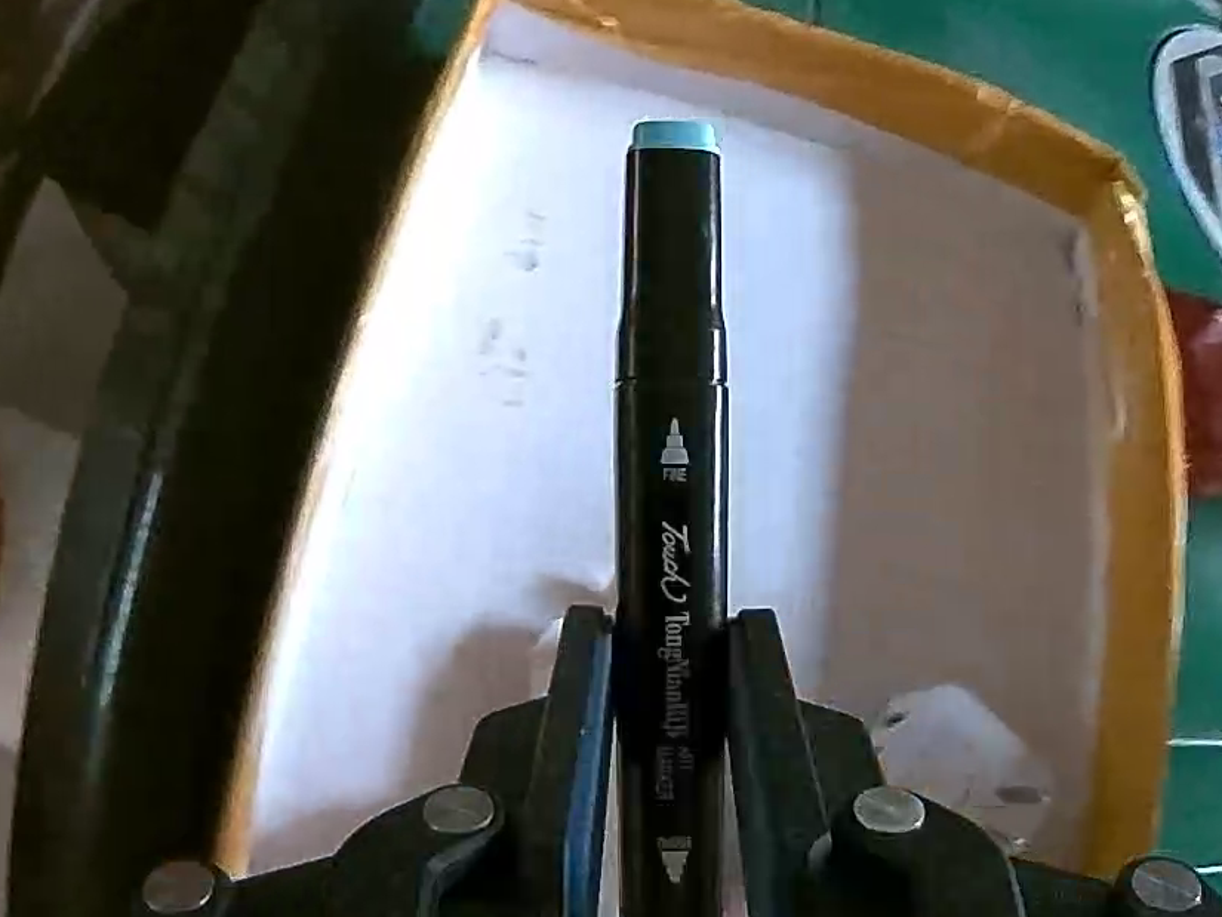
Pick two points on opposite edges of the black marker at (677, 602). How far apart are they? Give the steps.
Physical span ≈ 1.4 cm
Edges: (617, 602), (725, 603)
Apparent span = √((725 - 617)² + (603 - 602)²) = 108 px
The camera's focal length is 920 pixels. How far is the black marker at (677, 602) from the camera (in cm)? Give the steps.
Distance from the camera = focal length × physical span / apparent span = 920 × 1.4 / 108 = 11.9 cm
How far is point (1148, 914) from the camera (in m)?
0.063
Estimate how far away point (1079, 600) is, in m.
0.258
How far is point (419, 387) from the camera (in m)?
0.232
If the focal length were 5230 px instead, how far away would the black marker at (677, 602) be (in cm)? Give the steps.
Distance from the camera = focal length × physical span / apparent span = 5230 × 1.4 / 108 = 67.8 cm
